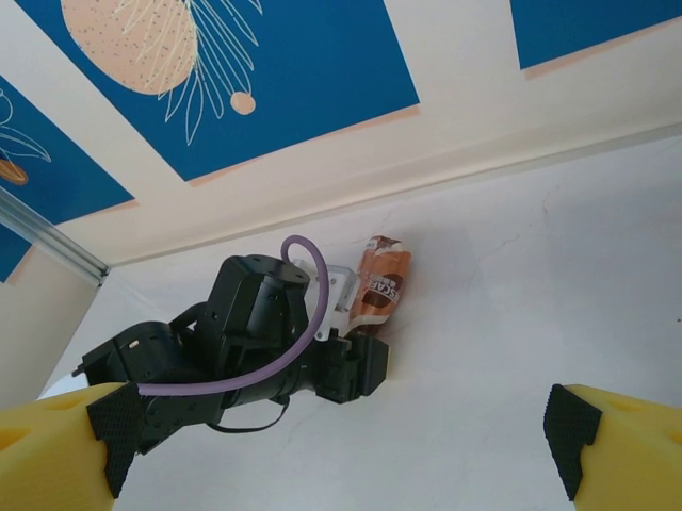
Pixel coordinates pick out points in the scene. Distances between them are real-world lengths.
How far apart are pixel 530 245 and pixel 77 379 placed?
1.531 feet

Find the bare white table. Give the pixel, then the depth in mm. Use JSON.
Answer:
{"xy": [553, 245], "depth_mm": 480}

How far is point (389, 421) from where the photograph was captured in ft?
1.44

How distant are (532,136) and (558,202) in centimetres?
11.1

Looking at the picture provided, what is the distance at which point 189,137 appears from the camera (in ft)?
2.10

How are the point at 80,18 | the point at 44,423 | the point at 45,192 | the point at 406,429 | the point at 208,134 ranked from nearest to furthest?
the point at 44,423, the point at 406,429, the point at 80,18, the point at 208,134, the point at 45,192

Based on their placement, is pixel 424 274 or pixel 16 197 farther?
pixel 16 197

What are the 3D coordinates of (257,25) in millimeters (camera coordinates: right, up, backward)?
(-97, 273, -493)

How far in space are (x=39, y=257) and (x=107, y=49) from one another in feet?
1.74

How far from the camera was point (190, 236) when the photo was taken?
0.83 meters

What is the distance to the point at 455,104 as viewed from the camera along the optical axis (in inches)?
21.35

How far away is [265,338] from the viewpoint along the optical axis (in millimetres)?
325

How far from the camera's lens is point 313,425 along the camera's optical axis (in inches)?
18.65

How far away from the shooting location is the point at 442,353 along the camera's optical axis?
0.46m

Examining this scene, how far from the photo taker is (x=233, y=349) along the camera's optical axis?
1.018 ft

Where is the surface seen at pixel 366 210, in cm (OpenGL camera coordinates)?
(4.3, 7.1, -66.1)

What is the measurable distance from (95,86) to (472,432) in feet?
2.14

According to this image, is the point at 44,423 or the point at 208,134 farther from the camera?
the point at 208,134
